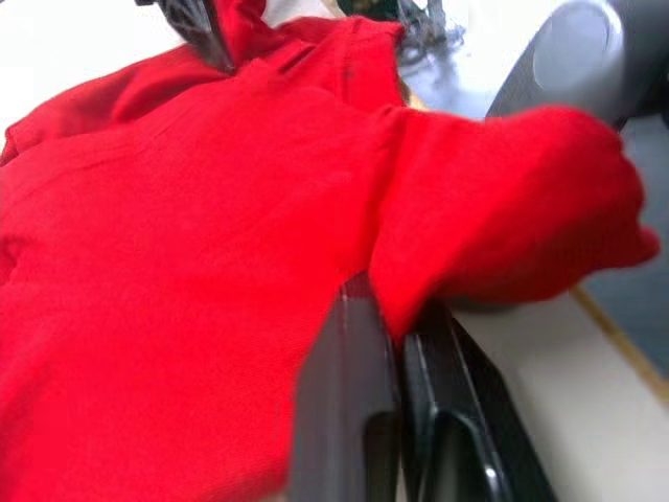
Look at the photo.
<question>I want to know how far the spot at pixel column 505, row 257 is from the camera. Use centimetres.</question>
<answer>7.2 centimetres, roughly.</answer>
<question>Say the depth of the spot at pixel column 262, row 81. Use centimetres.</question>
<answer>17.1 centimetres or so.</answer>
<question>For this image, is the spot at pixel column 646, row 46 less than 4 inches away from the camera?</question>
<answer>nope</answer>
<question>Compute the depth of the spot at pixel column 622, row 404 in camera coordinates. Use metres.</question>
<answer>Approximately 0.086 metres.</answer>
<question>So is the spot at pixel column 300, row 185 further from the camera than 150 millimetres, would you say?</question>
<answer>nope</answer>
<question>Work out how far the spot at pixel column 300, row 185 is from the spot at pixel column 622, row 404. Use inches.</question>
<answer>It comes to 3.6 inches.</answer>
